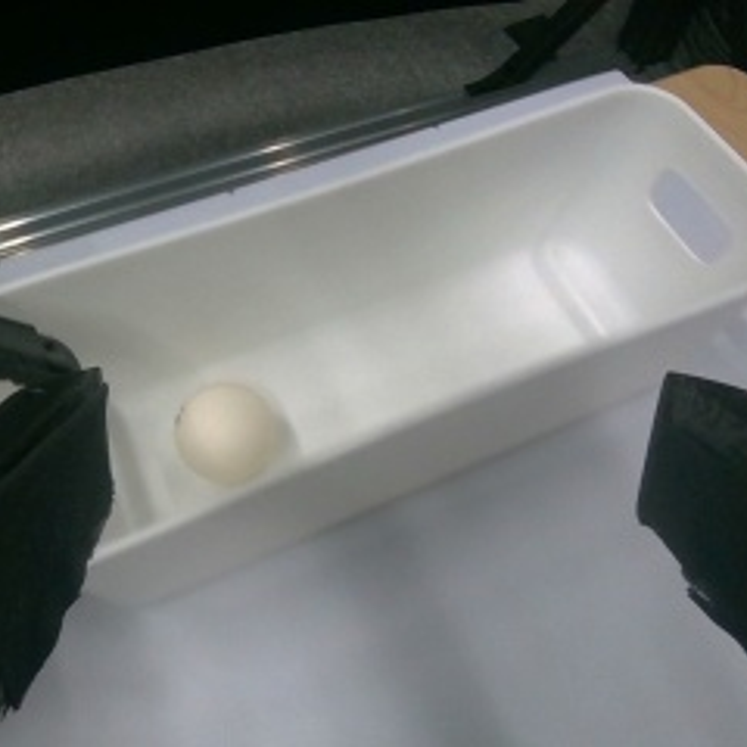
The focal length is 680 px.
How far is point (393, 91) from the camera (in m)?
1.345
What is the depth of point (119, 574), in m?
0.204
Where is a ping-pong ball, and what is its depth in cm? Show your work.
Location: (228, 421)
Edge pixels: (192, 469), (263, 399)
Size in the image = √((263 - 192)² + (469 - 399)²) = 100 px
Actual size ≈ 4.1 cm
Distance = focal length · actual size / size in the image = 680 · 4.1 / 100 = 27.9 cm
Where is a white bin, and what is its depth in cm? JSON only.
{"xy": [452, 297], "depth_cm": 32.7}
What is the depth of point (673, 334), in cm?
22.7
